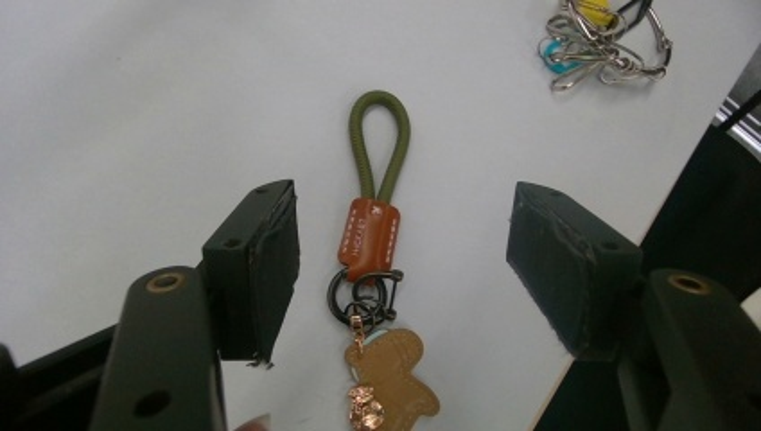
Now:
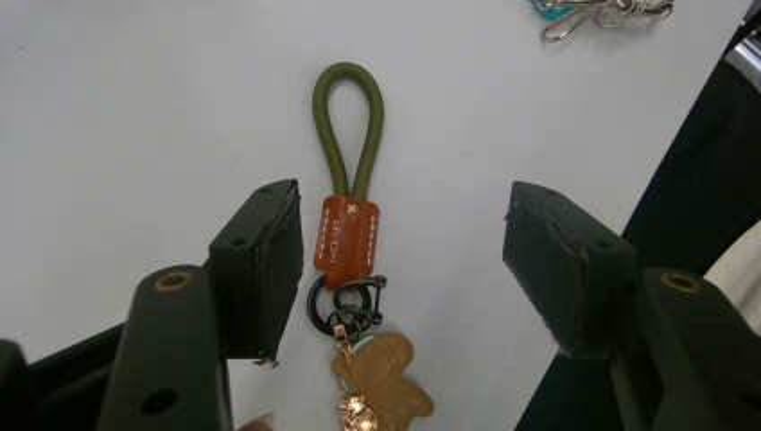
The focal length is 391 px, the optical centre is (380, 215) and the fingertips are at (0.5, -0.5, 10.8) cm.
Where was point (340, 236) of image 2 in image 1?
[364, 232]
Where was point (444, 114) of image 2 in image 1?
[463, 141]
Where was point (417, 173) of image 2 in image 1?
[437, 188]
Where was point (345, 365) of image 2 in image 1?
[358, 354]
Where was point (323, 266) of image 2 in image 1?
[346, 259]
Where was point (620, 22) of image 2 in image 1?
[620, 80]
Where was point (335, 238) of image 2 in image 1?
[360, 234]
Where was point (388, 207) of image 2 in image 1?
[409, 215]
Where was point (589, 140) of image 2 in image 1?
[595, 177]
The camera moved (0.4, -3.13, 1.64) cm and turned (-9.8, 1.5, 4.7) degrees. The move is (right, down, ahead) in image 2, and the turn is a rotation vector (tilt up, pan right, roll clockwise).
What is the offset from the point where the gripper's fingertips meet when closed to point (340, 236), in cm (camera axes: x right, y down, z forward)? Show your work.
Match in image 1: (364, 232)
Lens distortion: small
Without the rotation = (364, 232) rotated by (9.8, -1.5, -4.7) degrees = (352, 167)
Disparity in y = 167 - 236 = -69 px
Pixels from centre = 167 - 215 = -48 px
Depth = (focal length * move down - pixels from centre * move ahead) / disparity = (391 * (-3.13) - (-48) * 1.64) / (-69) = (-1223.83 - (-78.72)) / (-69) = -1145.11 / (-69) = 16.6 cm
Right of the camera = (x - centre x) * depth / focal length = (340 - 380) * 16.6 / 391 = -1.7 cm
Down from the camera = (y - centre y) * depth / focal length = (236 - 215) * 16.6 / 391 = 0.9 cm
From the fingertips = (right, down, depth) - fingertips = (-1.7, 0.9, 16.6) - (0.5, -0.5, 10.8) = (-2.2, 1.4, 5.8) cm
Between the fingers? no
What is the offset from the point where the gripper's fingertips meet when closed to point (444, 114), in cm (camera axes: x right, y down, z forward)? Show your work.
Match in image 1: (463, 141)
Lens distortion: small
Without the rotation = (463, 141) rotated by (9.8, -1.5, -4.7) degrees = (447, 63)
Disparity in y = 63 - 114 = -51 px
Pixels from centre = 63 - 215 = -152 px
Depth = (focal length * move down - pixels from centre * move ahead) / disparity = (391 * (-3.13) - (-152) * 1.64) / (-51) = (-1223.83 - (-249.28)) / (-51) = -974.55 / (-51) = 19.1 cm
Right of the camera = (x - centre x) * depth / focal length = (444 - 380) * 19.1 / 391 = 3.1 cm
Down from the camera = (y - centre y) * depth / focal length = (114 - 215) * 19.1 / 391 = -4.9 cm
From the fingertips = (right, down, depth) - fingertips = (3.1, -4.9, 19.1) - (0.5, -0.5, 10.8) = (2.6, -4.4, 8.3) cm
Between the fingers? no
